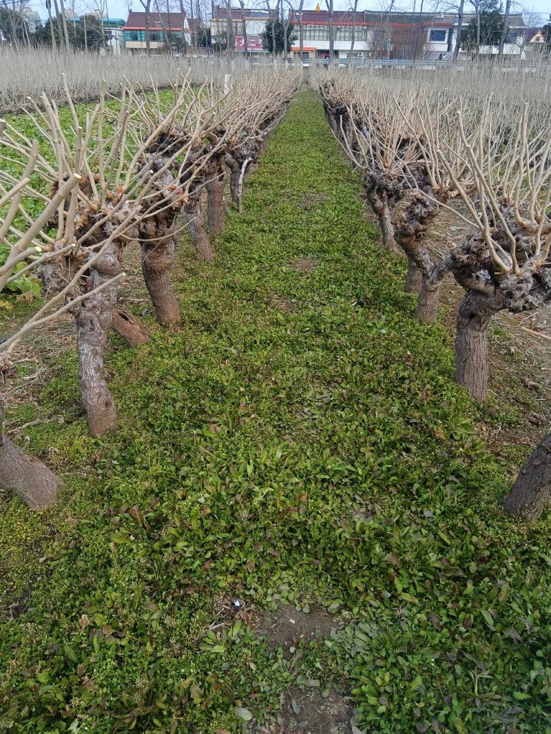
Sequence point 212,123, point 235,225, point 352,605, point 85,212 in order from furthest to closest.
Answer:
point 235,225 > point 212,123 > point 85,212 > point 352,605

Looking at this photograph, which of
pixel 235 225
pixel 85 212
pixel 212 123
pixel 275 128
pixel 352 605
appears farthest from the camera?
pixel 275 128

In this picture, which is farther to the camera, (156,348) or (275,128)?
(275,128)

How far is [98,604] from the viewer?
9.86 ft

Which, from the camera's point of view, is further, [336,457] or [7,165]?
[7,165]

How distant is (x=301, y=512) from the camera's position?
3615 millimetres

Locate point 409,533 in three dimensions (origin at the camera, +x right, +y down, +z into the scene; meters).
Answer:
(0.99, 1.24, 3.45)

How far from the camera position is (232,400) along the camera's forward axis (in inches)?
187

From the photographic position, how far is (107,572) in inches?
125

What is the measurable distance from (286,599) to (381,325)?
12.2 feet

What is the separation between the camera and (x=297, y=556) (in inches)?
133

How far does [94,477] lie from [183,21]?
44182mm

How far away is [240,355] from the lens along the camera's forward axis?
538cm

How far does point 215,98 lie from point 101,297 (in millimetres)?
7833

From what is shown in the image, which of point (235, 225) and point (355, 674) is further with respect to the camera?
point (235, 225)

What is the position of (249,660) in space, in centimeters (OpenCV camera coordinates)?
(-16, 178, 282)

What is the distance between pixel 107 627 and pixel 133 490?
42.5 inches

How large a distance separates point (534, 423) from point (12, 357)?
587cm

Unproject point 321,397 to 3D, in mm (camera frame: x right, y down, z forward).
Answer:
(483, 315, 4836)

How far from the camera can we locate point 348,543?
3398 millimetres

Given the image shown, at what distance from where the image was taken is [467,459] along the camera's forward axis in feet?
13.2

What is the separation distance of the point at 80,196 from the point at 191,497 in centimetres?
264

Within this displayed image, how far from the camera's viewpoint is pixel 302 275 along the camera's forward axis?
24.3 ft
